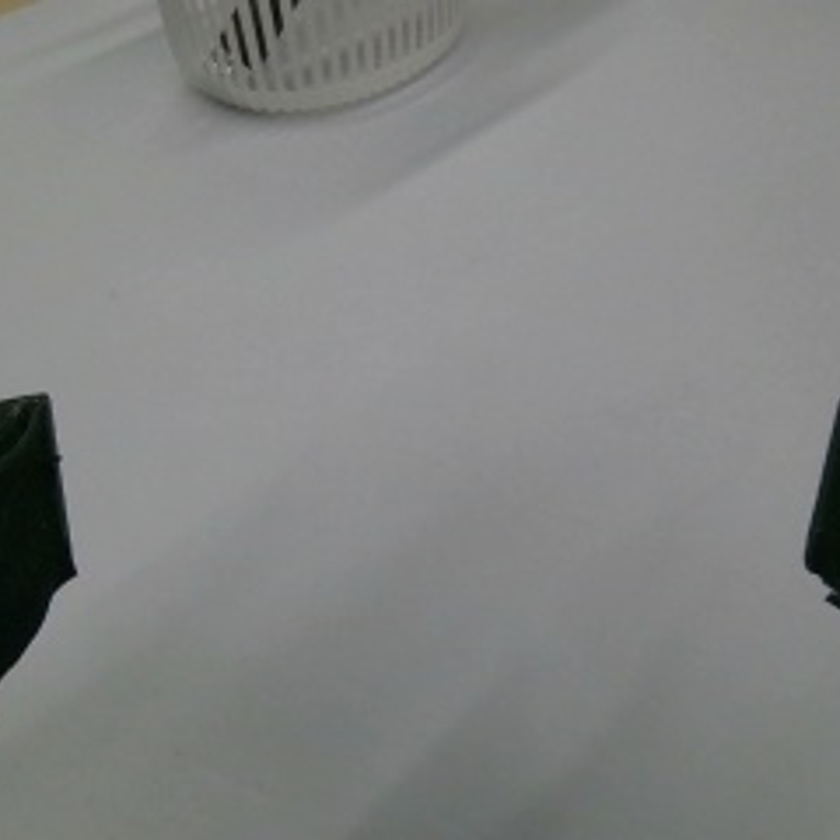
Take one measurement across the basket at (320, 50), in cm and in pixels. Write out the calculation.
Actual size ≈ 10.4 cm
Edges: (176, 57), (442, 57)
Size in the image = 442 − 176 = 266 px
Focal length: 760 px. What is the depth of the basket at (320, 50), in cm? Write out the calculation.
Distance = focal length × actual size ÷ size in the image = 760 × 10.4 ÷ 266 = 29.7 cm
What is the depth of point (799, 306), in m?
0.213
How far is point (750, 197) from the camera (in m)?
0.245
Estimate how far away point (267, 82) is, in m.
0.280
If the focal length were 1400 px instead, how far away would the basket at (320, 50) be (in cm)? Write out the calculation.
Distance = focal length × actual size ÷ size in the image = 1400 × 10.4 ÷ 266 = 54.7 cm
